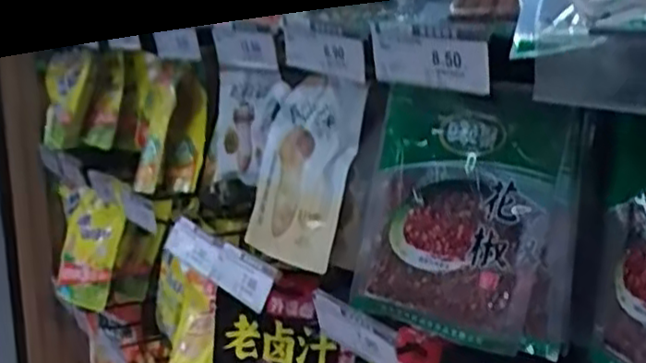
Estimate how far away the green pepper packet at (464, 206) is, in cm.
50.2
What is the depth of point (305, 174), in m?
0.67
